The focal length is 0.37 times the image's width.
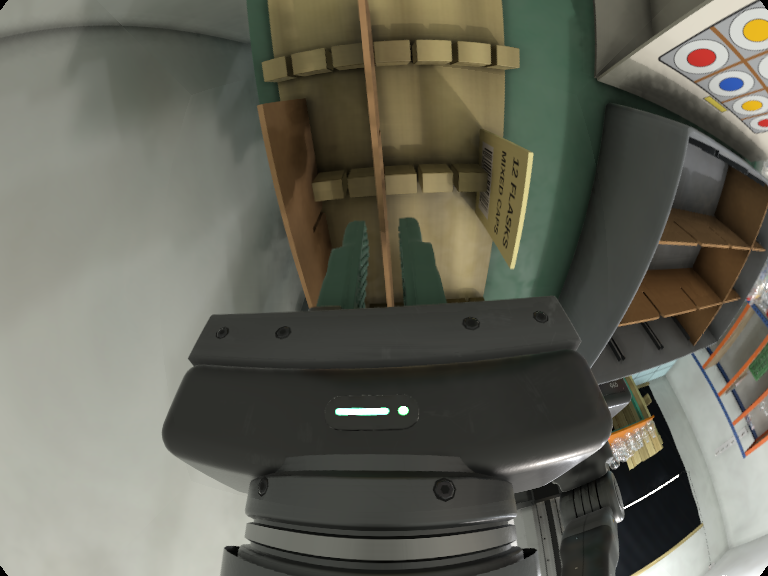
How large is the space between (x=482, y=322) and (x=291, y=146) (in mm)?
157

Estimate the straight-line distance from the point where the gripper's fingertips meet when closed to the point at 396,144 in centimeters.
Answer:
9.9

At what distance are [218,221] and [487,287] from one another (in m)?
0.596

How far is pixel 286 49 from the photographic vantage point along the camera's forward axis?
0.512 feet

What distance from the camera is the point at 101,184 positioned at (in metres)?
0.244

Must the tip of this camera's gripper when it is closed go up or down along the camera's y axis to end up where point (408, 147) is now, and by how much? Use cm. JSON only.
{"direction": "up", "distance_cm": 8.3}

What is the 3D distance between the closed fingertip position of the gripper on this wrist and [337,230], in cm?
11.0

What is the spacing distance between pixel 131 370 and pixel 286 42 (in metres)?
0.466

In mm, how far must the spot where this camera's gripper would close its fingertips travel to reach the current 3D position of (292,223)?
56

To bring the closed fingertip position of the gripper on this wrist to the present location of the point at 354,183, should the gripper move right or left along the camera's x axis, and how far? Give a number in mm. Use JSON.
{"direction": "left", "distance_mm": 22}

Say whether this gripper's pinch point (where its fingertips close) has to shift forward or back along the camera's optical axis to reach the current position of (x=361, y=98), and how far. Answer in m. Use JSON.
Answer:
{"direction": "forward", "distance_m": 0.025}

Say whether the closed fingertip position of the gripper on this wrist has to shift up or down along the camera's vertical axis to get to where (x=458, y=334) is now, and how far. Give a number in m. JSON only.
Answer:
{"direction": "down", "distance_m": 0.042}

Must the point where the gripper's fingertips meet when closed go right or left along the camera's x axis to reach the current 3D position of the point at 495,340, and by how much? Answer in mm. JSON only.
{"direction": "right", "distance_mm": 28}

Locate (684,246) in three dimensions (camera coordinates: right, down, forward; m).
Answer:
(0.460, -0.064, 0.259)

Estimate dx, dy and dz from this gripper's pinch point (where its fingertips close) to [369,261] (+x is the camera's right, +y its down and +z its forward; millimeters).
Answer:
(-14, 4, 121)

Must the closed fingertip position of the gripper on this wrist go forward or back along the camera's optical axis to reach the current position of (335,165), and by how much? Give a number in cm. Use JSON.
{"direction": "forward", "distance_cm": 6.0}

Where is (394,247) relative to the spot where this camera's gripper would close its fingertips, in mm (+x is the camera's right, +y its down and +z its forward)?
(10, -8, 111)

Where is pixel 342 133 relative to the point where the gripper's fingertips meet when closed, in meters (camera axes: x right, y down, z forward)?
(-0.033, -0.093, 0.043)

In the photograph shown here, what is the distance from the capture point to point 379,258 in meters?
0.280

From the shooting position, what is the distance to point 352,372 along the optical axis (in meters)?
0.063
